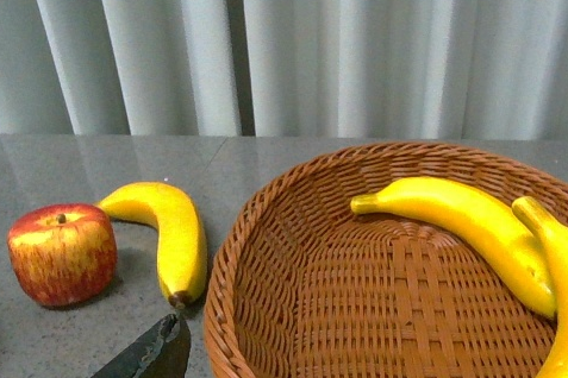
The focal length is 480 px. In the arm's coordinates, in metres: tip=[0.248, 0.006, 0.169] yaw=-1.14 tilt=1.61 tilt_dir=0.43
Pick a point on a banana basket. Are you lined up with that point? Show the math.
Banana basket: pixel (233, 331)
Going straight down, the gripper lands: below the picture
Error right in the picture ≈ -0.058 m
Error up in the picture ≈ 0.101 m
Picture right, in the arm's axes = (cos(yaw), sin(yaw)) = (cos(-1.14), sin(-1.14)) = (0.418, -0.909)
Picture up, in the arm's axes = (-sin(yaw), cos(yaw)) = (0.909, 0.418)
Move = error right × picture right + error up × picture up = -0.058 × (0.418, -0.909) + 0.101 × (0.909, 0.418) = (0.068, 0.095) m
Goal = tip + move = (0.248, 0.006) + (0.068, 0.095) = (0.316, 0.101) m
Distance to move = √(0.068² + 0.095²) = 0.117 m
Lined up (within 0.02 m)? 0.117 ≥ 0.02, so no
